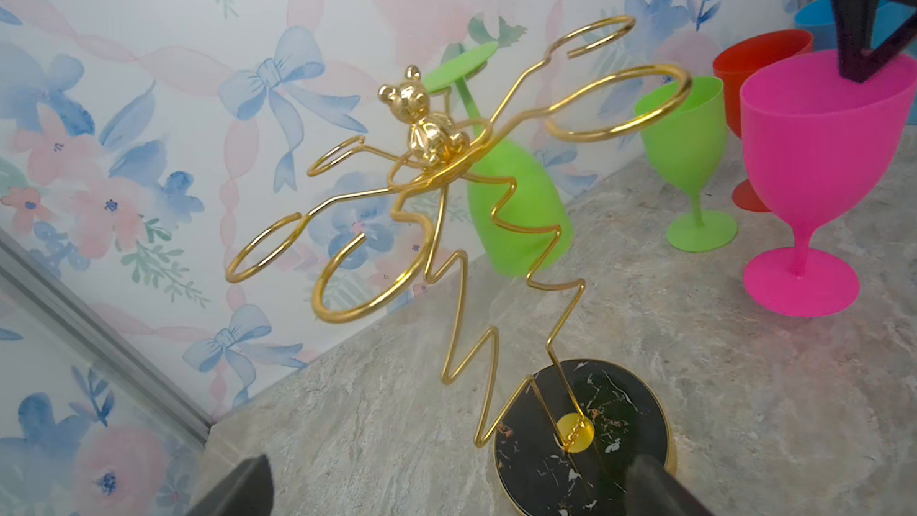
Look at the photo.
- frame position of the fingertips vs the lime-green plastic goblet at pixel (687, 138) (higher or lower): Lower.
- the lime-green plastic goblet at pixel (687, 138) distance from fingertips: 429mm.
